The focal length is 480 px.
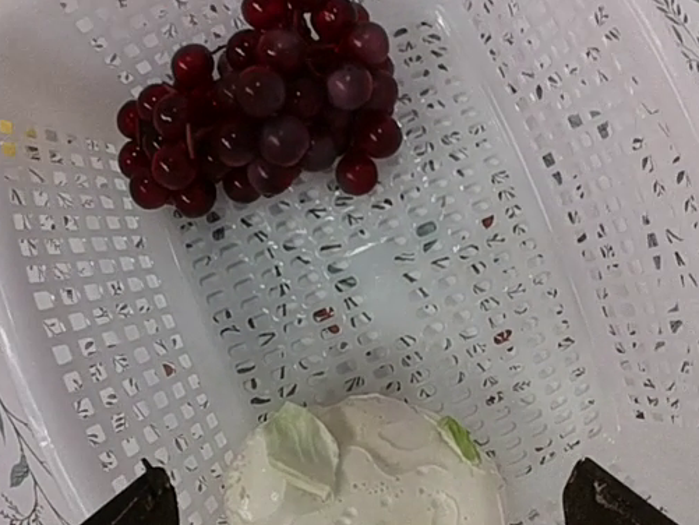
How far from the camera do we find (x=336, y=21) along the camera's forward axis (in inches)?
7.06

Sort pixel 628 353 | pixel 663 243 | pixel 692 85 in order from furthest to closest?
pixel 628 353 > pixel 663 243 > pixel 692 85

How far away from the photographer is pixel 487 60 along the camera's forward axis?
9.17 inches

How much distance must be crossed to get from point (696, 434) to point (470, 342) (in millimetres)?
127

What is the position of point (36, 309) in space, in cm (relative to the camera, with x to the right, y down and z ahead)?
(-11.0, 1.7, 14.3)

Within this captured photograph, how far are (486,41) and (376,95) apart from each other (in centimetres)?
8.4

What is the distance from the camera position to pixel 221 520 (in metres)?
0.184

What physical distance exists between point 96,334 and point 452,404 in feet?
0.566

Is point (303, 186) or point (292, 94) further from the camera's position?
point (303, 186)

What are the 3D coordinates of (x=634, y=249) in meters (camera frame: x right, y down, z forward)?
(0.131, -0.006, 0.192)

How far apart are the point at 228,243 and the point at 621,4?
0.688 ft

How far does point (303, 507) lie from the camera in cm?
16.0

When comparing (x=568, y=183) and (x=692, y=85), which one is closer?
(x=692, y=85)

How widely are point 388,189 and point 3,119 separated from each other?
18.2 centimetres

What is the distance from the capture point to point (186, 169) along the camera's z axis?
0.186 meters

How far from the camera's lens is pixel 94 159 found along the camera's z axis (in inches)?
7.90

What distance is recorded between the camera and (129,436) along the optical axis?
0.529 feet

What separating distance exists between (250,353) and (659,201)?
20.4 centimetres

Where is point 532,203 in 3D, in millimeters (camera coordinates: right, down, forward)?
(97, -31, 239)

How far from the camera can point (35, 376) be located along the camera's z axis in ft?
0.438

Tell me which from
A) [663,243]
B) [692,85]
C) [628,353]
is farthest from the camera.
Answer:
[628,353]

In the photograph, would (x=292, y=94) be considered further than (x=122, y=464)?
Yes

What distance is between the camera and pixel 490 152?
0.788 feet
